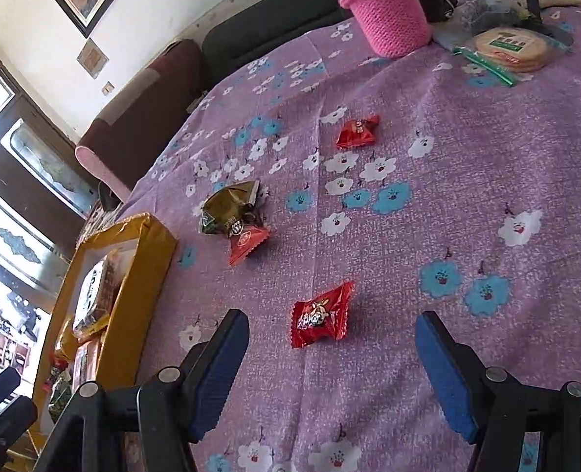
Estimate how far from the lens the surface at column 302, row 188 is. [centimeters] 23.7 centimeters
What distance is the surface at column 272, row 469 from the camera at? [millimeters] 126 millimeters
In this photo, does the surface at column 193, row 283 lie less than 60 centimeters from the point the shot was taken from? yes
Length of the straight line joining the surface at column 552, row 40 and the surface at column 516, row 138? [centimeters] 15.6 centimeters
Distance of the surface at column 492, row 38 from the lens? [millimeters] 197 millimeters
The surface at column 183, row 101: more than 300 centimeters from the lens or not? no
